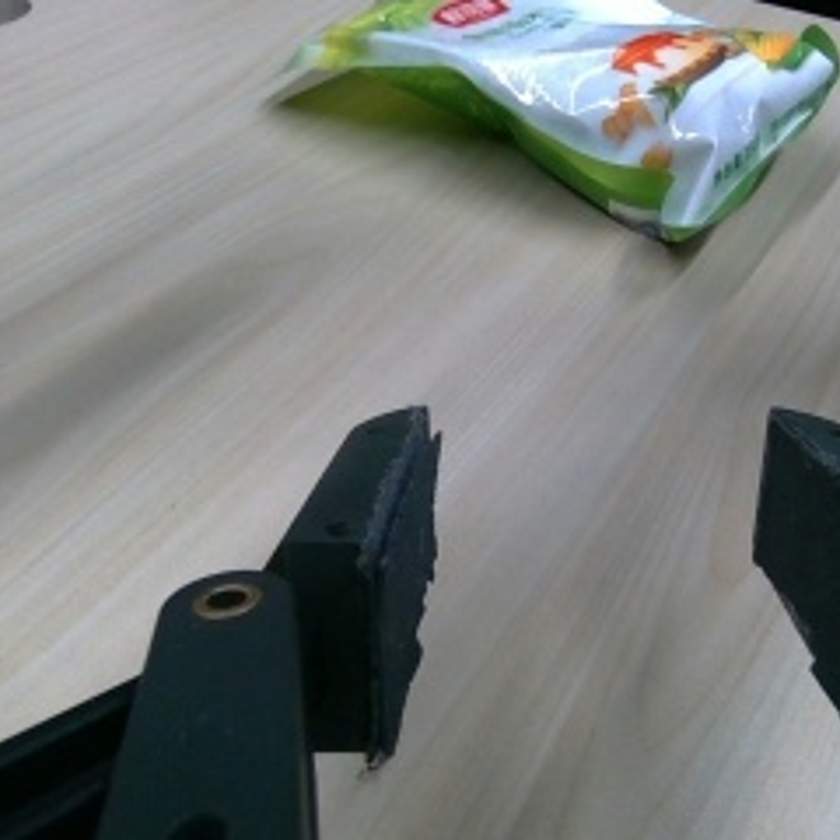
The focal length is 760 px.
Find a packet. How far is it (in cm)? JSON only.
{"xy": [652, 103], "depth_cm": 25.3}
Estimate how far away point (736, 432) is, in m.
0.21
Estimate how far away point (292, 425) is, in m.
0.21
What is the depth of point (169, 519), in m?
0.19
